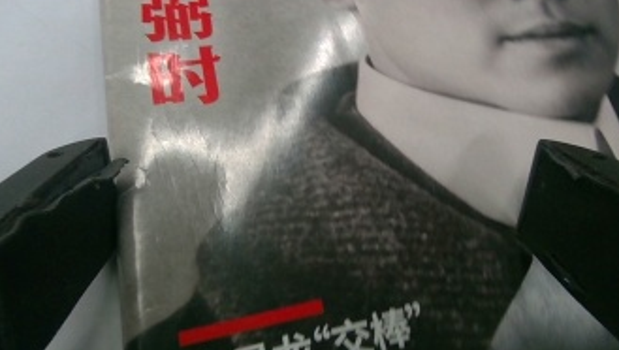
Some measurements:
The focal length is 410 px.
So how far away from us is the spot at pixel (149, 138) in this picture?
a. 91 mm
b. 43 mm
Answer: a.
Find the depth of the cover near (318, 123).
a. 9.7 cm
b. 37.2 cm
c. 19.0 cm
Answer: a.
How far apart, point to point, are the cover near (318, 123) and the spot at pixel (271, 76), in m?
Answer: 0.017 m
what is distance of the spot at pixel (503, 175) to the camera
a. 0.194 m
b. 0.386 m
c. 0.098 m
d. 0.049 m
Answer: c.
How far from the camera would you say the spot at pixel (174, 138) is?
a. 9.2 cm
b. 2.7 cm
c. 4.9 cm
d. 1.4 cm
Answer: a.
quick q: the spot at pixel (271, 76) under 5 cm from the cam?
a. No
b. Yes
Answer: a.
